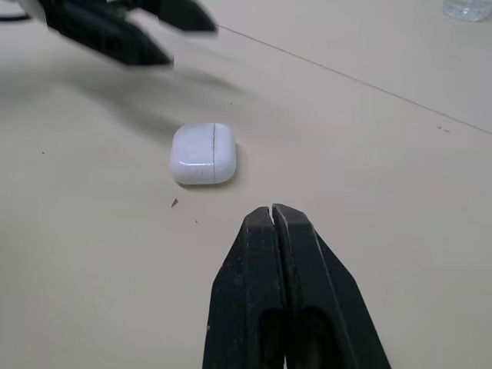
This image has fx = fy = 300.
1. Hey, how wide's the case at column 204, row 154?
4.3 centimetres
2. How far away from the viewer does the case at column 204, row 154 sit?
19.0 centimetres
